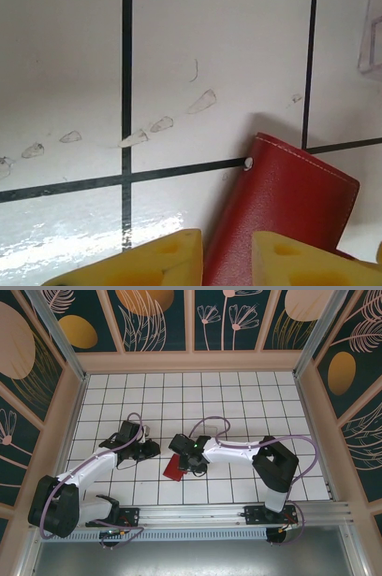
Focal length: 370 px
How far should you strafe to line up with the red card holder at pixel (294, 205)? (in centimetres) Return JSON. Use signs: + is right. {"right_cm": 3.3}
From the fingertips, how far forward (along the gripper axis) is the red card holder at pixel (294, 205)? (in centimetres) Return JSON. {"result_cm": 7.0}
